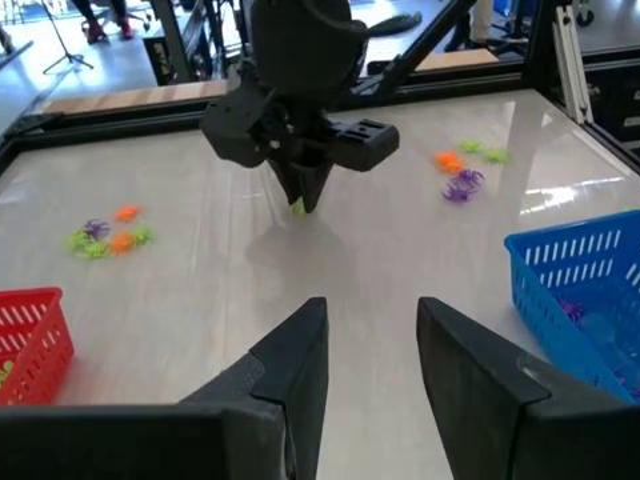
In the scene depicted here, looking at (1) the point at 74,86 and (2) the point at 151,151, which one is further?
(1) the point at 74,86

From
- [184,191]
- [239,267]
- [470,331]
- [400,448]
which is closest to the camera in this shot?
[470,331]

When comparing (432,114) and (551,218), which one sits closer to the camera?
(551,218)

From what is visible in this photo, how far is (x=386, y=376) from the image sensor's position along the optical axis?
29.6 cm

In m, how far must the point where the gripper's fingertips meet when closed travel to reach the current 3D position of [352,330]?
0.219

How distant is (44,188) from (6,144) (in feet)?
0.421

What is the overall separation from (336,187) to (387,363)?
215mm

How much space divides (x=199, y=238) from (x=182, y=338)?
0.373ft

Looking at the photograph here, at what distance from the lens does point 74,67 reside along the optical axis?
10.553 ft

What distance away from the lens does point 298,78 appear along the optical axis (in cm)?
28.2

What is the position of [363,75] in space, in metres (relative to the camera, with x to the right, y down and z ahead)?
(0.065, -0.248, 0.649)

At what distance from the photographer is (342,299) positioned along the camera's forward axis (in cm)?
34.4

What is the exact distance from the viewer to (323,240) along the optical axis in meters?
0.400

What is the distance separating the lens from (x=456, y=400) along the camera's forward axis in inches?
3.11

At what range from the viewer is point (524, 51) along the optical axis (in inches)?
24.29

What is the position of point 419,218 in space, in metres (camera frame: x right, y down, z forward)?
(0.095, -0.021, 0.410)

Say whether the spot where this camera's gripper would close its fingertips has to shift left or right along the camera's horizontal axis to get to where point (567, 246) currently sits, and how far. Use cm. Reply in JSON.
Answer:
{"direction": "right", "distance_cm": 16.3}

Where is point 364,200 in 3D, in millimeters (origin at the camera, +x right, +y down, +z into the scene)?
(45, -40, 439)

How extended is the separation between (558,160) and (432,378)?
0.455 m

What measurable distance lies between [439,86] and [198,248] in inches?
15.92

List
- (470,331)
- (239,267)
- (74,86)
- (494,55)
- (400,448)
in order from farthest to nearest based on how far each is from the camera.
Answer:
1. (74,86)
2. (494,55)
3. (239,267)
4. (400,448)
5. (470,331)

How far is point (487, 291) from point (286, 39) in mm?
236

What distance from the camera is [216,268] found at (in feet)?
1.260

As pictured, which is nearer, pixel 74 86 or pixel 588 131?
pixel 588 131

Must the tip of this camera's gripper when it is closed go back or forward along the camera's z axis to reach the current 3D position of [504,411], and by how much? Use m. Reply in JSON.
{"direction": "back", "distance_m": 0.048}

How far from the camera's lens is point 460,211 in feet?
1.352

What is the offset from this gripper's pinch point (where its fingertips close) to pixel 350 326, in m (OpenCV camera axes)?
(0.010, 0.045, 0.217)
